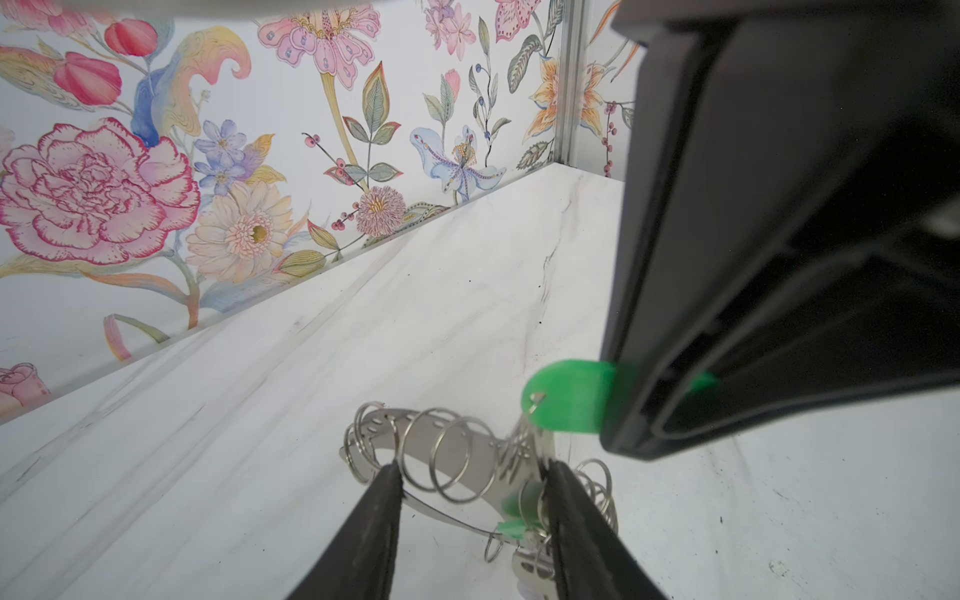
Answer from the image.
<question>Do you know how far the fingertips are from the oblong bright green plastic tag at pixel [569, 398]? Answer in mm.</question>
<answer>The oblong bright green plastic tag at pixel [569, 398] is 39 mm away.</answer>
